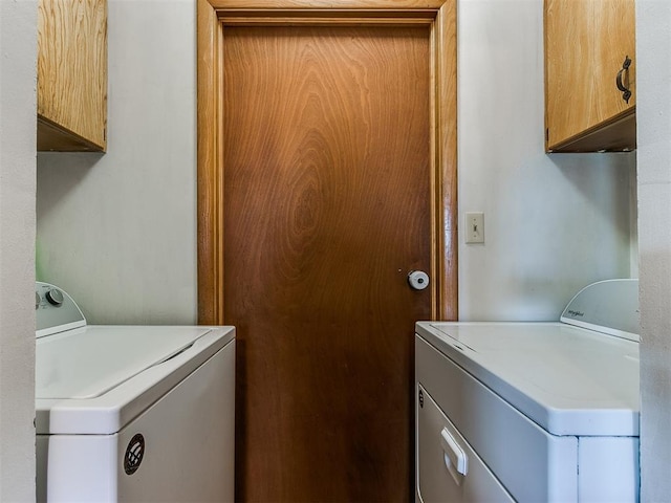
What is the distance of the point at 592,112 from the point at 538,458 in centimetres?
94

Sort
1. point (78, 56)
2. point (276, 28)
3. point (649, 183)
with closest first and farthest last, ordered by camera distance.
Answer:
point (649, 183)
point (78, 56)
point (276, 28)

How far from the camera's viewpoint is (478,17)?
1.27 m

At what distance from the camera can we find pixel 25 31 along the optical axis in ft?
1.38

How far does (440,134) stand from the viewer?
50.5 inches

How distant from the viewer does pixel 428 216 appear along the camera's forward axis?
1333 millimetres

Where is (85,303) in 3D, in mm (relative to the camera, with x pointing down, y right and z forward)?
(178, -858, 1257)

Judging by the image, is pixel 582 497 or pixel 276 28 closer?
pixel 582 497

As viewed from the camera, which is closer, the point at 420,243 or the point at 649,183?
the point at 649,183

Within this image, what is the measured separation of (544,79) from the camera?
1266 mm

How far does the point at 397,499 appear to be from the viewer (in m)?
1.32

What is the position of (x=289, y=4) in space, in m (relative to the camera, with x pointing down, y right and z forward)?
(-0.85, -0.16, 1.26)

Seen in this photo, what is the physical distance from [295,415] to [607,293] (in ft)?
3.58

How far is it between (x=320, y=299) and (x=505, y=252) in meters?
0.68

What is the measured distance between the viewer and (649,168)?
45 centimetres

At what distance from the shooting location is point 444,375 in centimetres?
90

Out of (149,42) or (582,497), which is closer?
(582,497)

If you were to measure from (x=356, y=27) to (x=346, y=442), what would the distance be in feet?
4.89

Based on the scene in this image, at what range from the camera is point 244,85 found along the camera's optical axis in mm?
1324

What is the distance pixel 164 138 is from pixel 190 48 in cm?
32

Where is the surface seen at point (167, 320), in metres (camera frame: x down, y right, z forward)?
(0.24, -0.58, 1.26)

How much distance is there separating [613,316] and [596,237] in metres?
0.36

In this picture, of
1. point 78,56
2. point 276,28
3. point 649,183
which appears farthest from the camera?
point 276,28
